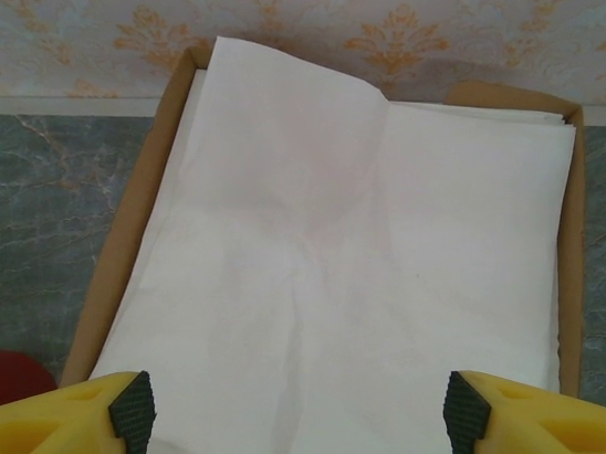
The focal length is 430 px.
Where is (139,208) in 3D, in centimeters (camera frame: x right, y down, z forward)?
(-8.4, -1.0, 22.0)

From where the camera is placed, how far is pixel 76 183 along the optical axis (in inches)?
10.93

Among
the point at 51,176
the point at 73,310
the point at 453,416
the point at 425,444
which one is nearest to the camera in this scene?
the point at 453,416

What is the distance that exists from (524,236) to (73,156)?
0.902 ft

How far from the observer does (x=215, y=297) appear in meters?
0.206

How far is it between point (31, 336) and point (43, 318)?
1.2 cm

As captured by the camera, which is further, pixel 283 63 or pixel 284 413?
pixel 283 63

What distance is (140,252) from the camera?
0.719 feet

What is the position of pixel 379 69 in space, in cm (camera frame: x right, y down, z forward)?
(4.9, -10.0, 27.4)

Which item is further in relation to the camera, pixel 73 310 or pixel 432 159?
pixel 73 310

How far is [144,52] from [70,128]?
0.076 meters

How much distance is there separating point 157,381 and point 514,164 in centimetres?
20.1

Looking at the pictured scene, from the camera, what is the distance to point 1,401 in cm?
19.2

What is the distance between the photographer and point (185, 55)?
9.32 inches

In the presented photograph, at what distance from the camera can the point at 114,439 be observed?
0.077 meters

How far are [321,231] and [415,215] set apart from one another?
0.049 m

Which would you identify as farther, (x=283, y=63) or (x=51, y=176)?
(x=51, y=176)

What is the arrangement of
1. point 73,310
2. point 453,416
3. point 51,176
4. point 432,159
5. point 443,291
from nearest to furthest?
point 453,416, point 443,291, point 432,159, point 73,310, point 51,176

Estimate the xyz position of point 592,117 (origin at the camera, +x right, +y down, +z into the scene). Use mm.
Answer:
(185, -70, 277)

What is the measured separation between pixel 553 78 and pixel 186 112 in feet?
0.743

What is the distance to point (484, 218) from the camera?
0.211 m

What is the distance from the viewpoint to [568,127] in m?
0.211

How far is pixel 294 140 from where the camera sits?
21.4cm
